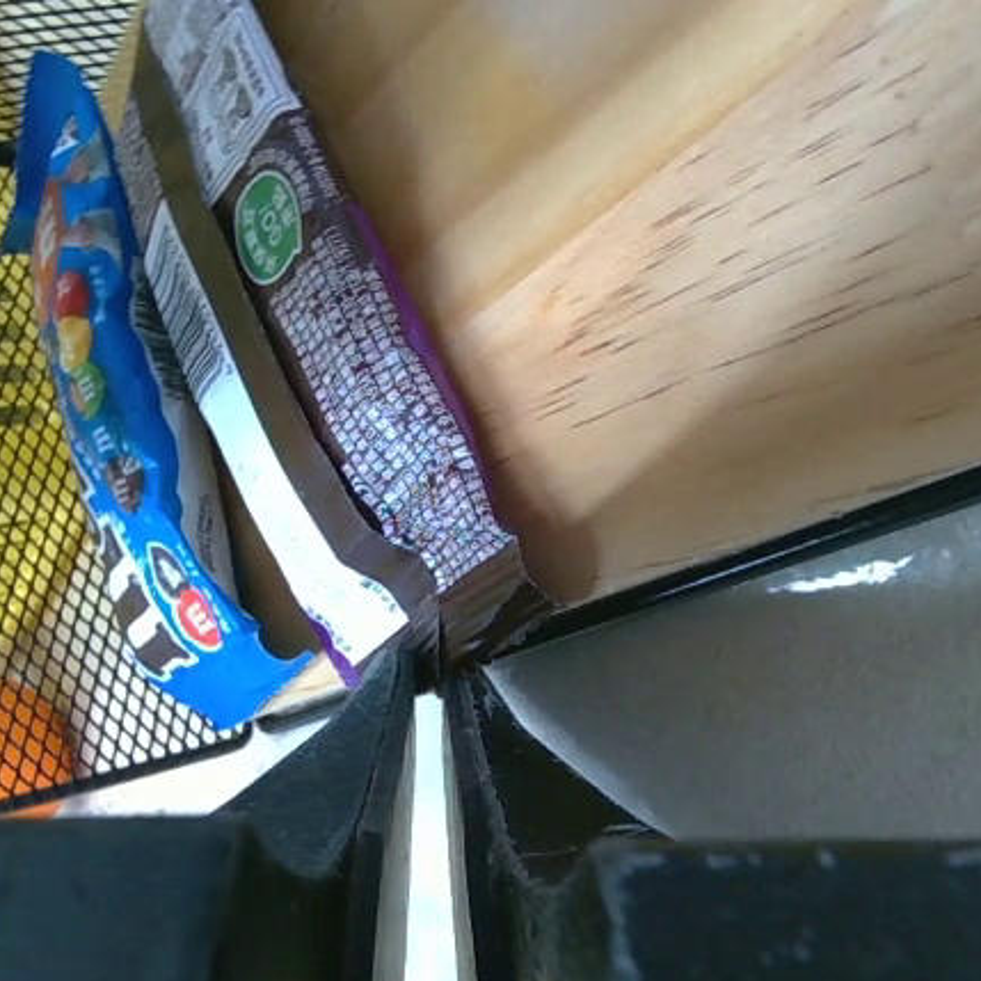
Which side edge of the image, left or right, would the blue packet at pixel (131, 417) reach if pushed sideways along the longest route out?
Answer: right
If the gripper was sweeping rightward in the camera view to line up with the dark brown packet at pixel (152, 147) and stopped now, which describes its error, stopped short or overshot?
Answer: overshot
